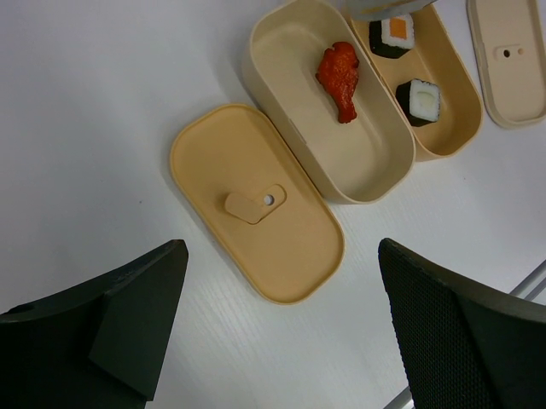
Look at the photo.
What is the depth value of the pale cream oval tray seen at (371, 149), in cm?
Close to 34.7 cm.

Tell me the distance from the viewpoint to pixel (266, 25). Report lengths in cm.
29.2 cm, roughly.

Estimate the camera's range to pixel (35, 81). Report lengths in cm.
Looks like 25.3 cm.

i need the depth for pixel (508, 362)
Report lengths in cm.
It's roughly 6.3 cm from the lens.

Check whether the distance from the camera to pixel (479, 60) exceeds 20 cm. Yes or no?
Yes

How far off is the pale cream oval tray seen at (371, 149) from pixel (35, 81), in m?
Approximately 0.302 m.

